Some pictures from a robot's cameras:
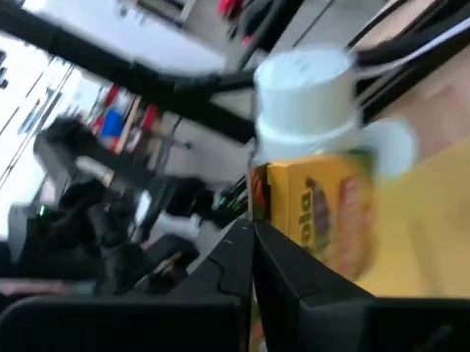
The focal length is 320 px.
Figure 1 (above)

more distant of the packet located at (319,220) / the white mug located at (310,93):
the white mug
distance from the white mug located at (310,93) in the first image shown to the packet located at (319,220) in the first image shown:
0.169 m
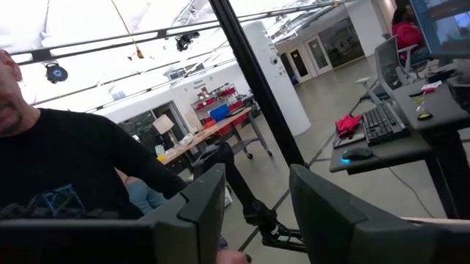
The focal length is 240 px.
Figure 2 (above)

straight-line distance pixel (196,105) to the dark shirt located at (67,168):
4.606 m
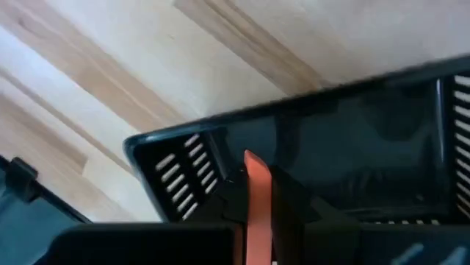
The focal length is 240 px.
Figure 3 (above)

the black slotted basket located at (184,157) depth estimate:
0.132 m
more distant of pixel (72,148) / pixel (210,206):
pixel (72,148)
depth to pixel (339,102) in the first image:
0.293 m
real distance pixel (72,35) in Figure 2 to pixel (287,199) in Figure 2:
3.400 m
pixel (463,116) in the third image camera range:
0.112 m
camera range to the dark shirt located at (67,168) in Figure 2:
0.576 m
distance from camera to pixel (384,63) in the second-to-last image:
2.666 m
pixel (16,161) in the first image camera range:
3.771 m
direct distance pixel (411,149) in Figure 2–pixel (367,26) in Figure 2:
5.267 m
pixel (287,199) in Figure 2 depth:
2.658 m
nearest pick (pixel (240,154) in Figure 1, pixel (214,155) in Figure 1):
pixel (240,154) in Figure 1
